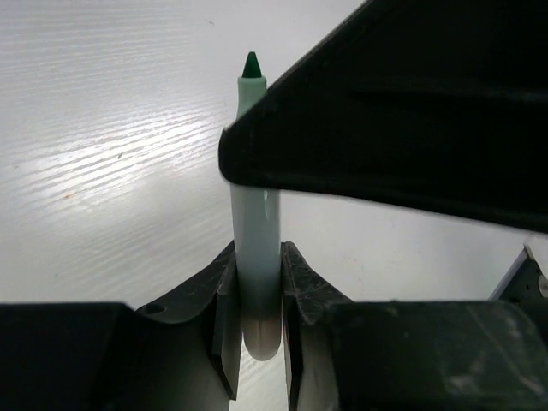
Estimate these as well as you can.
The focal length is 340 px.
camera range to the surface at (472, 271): 36.3 cm
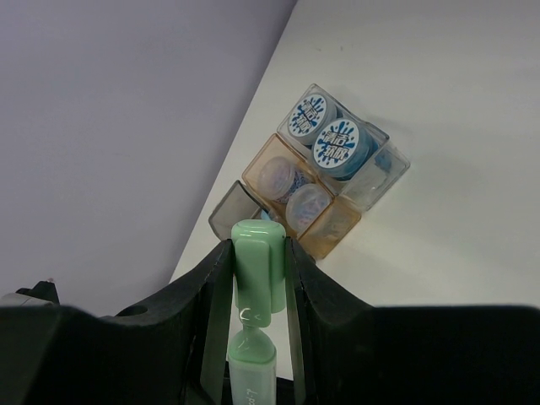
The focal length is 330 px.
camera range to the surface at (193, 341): 7.3 cm
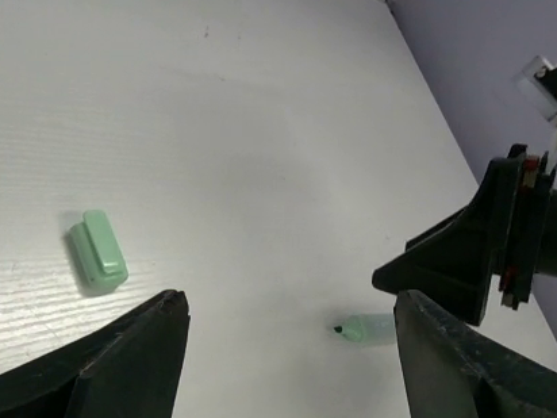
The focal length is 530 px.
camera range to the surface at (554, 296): 77.3 cm
